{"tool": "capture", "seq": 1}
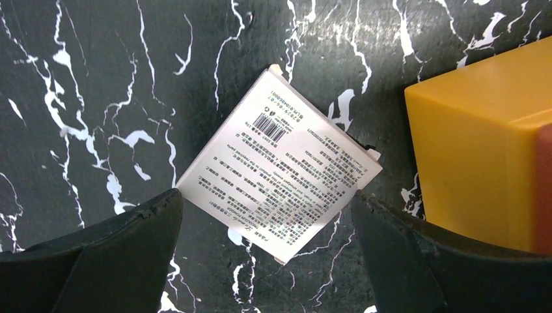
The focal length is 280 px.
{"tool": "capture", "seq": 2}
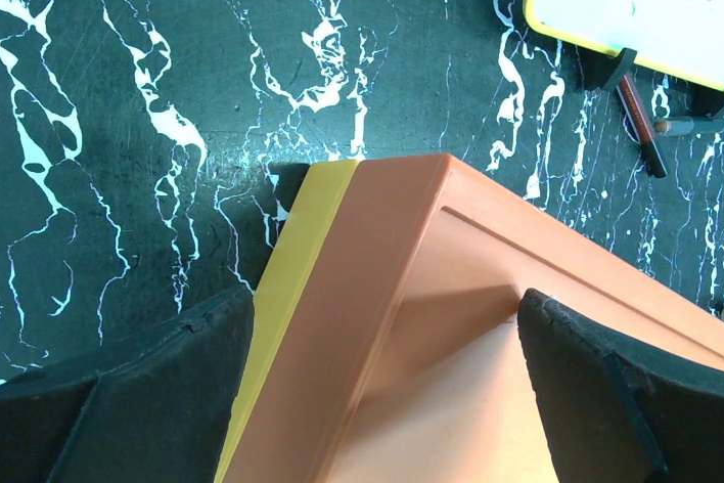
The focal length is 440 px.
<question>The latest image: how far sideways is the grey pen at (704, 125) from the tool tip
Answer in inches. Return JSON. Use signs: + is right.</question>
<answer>{"right_in": 11.2}</answer>
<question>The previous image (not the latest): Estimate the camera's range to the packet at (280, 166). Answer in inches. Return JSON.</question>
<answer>{"answer_in": 5.6}</answer>
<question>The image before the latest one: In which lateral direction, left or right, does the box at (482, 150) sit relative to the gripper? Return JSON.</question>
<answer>{"answer": "right"}</answer>
